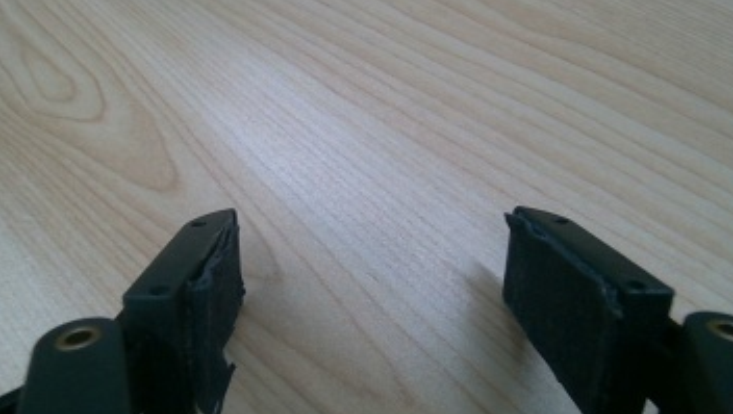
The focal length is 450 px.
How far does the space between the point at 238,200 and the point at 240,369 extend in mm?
45

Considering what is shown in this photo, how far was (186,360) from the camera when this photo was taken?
0.063 metres

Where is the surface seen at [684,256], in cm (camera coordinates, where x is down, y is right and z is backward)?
(1.3, 8.1, -12.1)

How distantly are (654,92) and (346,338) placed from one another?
125mm

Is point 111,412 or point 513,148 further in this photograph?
point 513,148

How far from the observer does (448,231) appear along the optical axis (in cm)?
12.1

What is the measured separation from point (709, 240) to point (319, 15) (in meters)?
0.137

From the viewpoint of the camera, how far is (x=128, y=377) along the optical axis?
53mm

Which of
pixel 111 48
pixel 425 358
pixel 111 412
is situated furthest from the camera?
pixel 111 48

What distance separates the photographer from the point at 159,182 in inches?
4.89

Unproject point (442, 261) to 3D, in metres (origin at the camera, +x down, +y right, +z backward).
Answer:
(0.014, 0.019, -0.117)

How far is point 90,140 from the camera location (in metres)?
0.130

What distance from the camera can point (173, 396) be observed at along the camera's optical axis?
6.4 cm

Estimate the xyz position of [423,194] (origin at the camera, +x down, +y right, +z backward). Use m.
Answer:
(-0.003, 0.016, -0.127)

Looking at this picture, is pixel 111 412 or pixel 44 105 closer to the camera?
pixel 111 412

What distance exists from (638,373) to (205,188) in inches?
4.16

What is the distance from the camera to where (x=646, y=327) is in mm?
65

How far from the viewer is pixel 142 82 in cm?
14.2

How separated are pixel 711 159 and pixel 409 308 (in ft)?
0.329

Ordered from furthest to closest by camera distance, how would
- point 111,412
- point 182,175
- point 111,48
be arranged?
point 111,48
point 182,175
point 111,412

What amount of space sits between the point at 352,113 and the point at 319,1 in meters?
0.056

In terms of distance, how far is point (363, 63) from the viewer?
0.494ft
